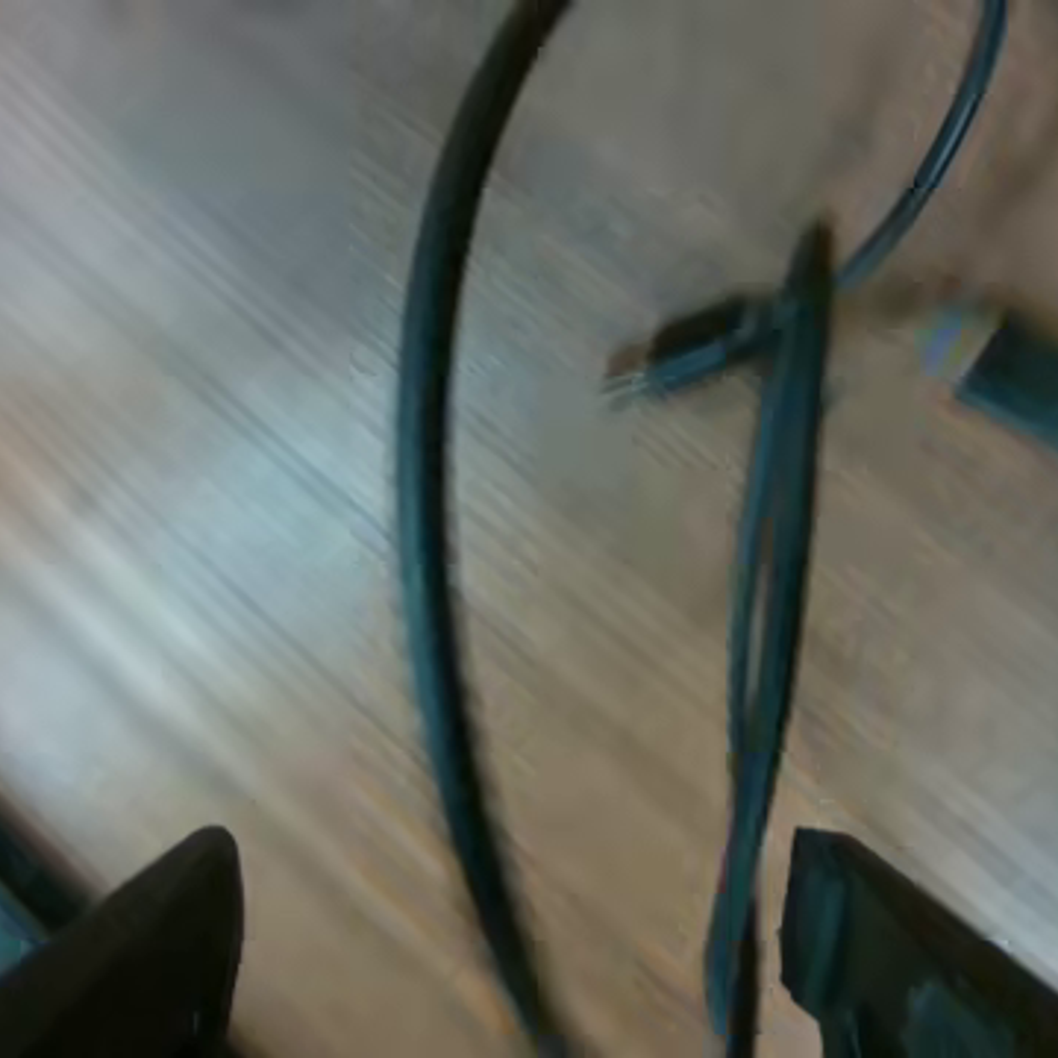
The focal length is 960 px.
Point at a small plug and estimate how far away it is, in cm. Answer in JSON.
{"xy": [709, 339], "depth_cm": 17.4}
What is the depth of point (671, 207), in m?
0.171
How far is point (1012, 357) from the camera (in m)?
0.153
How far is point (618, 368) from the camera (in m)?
0.183
